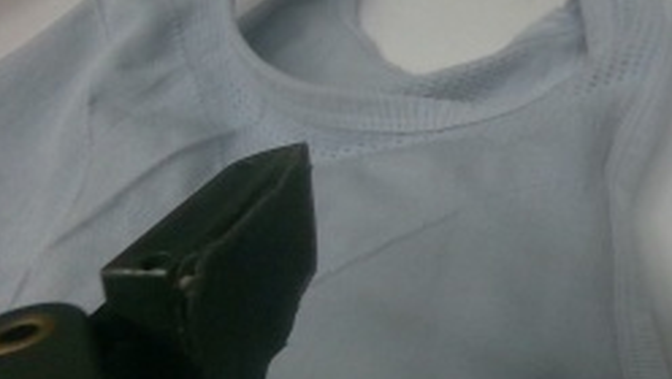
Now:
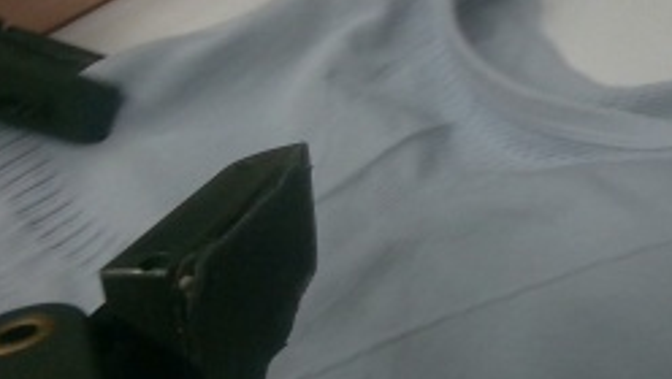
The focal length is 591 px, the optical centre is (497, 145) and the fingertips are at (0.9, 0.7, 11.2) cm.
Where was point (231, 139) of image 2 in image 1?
out of view
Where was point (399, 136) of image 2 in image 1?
[165, 154]
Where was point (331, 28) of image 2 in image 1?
[97, 52]
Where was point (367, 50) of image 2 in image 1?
[137, 68]
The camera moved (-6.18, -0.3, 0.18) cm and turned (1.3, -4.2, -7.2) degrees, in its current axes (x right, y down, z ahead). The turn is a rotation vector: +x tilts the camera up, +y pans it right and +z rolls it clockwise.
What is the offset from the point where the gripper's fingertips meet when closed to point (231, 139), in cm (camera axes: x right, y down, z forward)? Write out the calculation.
Match in image 1: out of view, so can't triangulate
Depth ~ 22.2 cm
Right of the camera = (x - centre x) * depth / focal length = (231 - 497) * 22.2 / 591 = -10.0 cm
Down from the camera = (y - centre y) * depth / focal length = (139 - 145) * 22.2 / 591 = -0.2 cm
From the fingertips = (right, down, depth) - fingertips = (-10.0, -0.2, 22.2) - (0.9, 0.7, 11.2) = (-10.9, -0.9, 11.0) cm
Between the fingers? no
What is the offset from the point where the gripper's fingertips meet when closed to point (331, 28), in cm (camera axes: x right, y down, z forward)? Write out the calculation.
Match in image 1: (97, 52)
Lens distortion: small
Without the rotation = (97, 52) rotated by (-1.3, 4.2, 7.2) degrees = (172, 25)
Disparity in x = 172 - 331 = -159 px
Pixels from centre = 172 - 497 = -325 px
Depth = (focal length * move right - pixels from centre * move ahead) / disparity = (591 * (-6.18) - (-325) * 0.18) / (-159) = (-3652.38 - (-58.5)) / (-159) = -3593.88 / (-159) = 22.6 cm
Right of the camera = (x - centre x) * depth / focal length = (331 - 497) * 22.6 / 591 = -6.3 cm
Down from the camera = (y - centre y) * depth / focal length = (28 - 145) * 22.6 / 591 = -4.5 cm
From the fingertips = (right, down, depth) - fingertips = (-6.3, -4.5, 22.6) - (0.9, 0.7, 11.2) = (-7.2, -5.2, 11.4) cm
Between the fingers? no
